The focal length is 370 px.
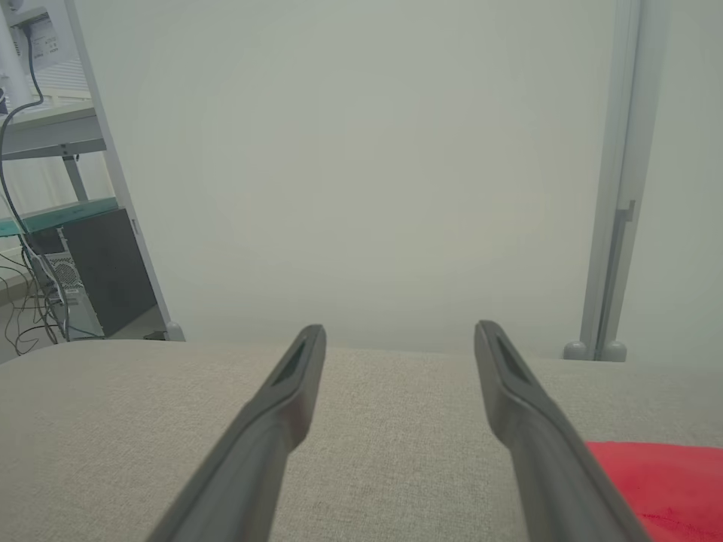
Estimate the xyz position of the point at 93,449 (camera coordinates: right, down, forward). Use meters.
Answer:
(-0.236, 0.158, 0.331)

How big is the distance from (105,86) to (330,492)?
844mm

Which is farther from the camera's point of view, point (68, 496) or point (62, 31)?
point (62, 31)

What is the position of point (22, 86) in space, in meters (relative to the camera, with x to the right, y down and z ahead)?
(-0.780, -0.424, 0.923)

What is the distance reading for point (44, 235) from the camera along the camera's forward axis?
3.981ft

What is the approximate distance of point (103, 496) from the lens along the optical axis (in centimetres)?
27.6

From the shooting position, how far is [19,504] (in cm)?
28.2

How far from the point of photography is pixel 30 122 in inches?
34.59

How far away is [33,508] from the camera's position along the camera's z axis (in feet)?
0.91

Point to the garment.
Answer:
[712,489]

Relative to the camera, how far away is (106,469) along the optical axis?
30.3 cm

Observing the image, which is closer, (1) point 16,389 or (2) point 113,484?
(2) point 113,484

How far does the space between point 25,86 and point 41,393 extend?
0.84m

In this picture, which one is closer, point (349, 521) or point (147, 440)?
point (349, 521)

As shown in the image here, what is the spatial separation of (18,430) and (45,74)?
923 millimetres

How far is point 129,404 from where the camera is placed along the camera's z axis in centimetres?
39.4

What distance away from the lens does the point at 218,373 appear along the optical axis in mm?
432

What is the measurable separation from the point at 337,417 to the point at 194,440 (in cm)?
12.3
